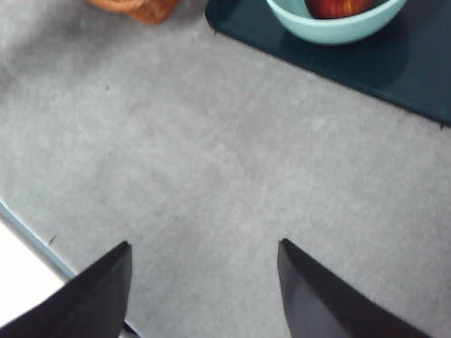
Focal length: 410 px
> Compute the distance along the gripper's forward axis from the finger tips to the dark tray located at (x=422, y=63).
8.6 in
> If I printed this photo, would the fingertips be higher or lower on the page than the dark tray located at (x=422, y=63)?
lower
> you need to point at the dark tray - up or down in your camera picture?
up
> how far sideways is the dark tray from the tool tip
6.7 in right
